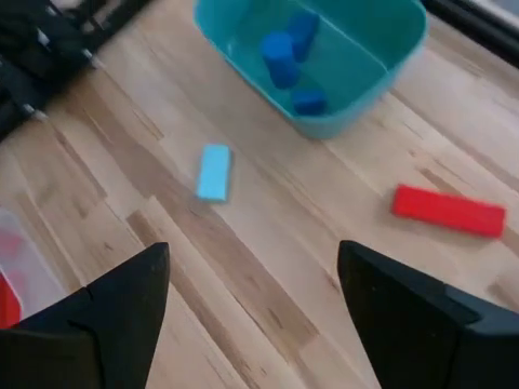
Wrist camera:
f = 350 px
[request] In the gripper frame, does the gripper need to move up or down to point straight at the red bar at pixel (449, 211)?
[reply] down
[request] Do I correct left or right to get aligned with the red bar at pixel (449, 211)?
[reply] right
